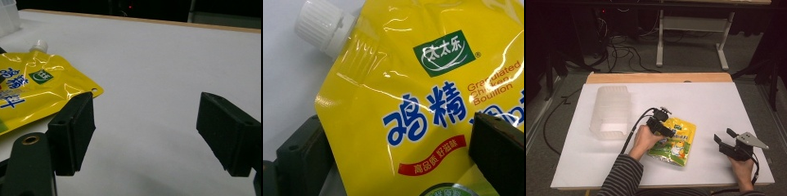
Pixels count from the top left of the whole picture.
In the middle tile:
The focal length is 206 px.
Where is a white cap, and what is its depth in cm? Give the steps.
Pixel: (320, 24)
Endpoints: (300, 12), (345, 38)
Size in pixels = sqrt((345 - 300)**2 + (38 - 12)**2) = 52 px
Real size ~ 2.2 cm
Distance = focal length * real size / size in pixels = 206 * 2.2 / 52 = 8.7 cm
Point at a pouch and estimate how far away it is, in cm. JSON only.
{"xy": [428, 95], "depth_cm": 10.7}
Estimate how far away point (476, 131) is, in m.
0.087
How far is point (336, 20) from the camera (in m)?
0.091
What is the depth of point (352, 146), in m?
0.091
